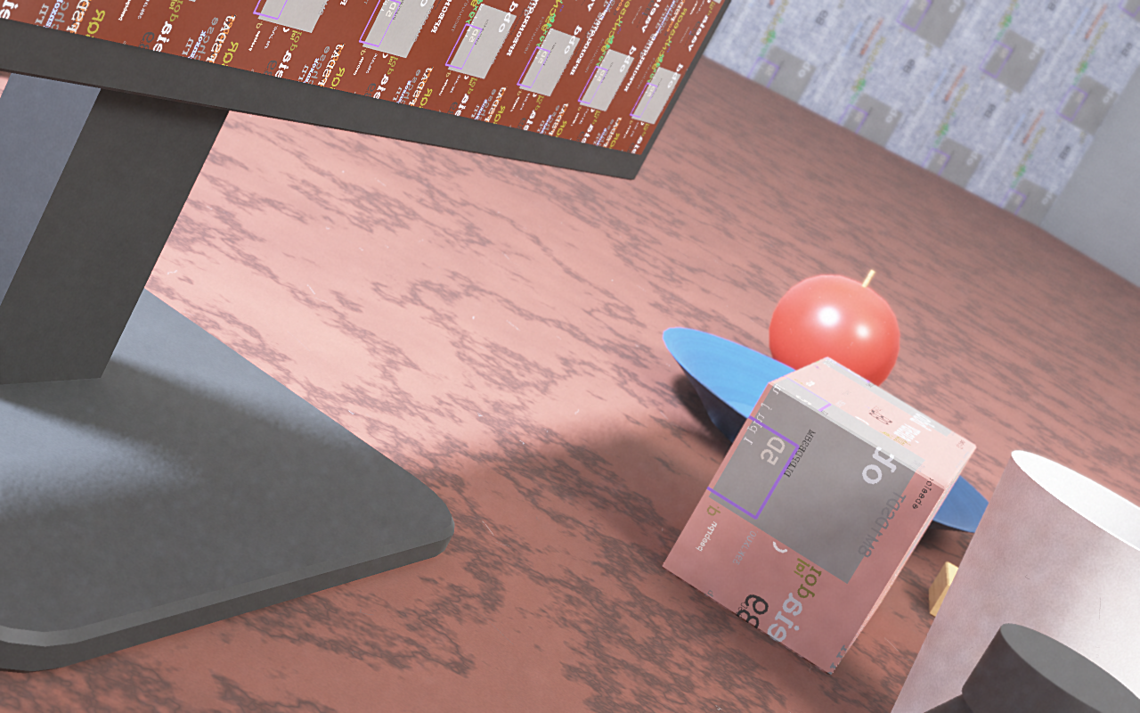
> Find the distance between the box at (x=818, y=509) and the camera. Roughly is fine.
Its depth is about 603 mm.
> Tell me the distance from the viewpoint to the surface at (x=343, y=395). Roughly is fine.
It's 620 mm away.
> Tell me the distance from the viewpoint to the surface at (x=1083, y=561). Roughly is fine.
The camera is 516 mm from the surface at (x=1083, y=561).
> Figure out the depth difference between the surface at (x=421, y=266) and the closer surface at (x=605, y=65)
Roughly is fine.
210 mm, approximately.
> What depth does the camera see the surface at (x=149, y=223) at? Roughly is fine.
474 mm, roughly.
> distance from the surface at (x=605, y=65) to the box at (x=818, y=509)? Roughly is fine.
~175 mm
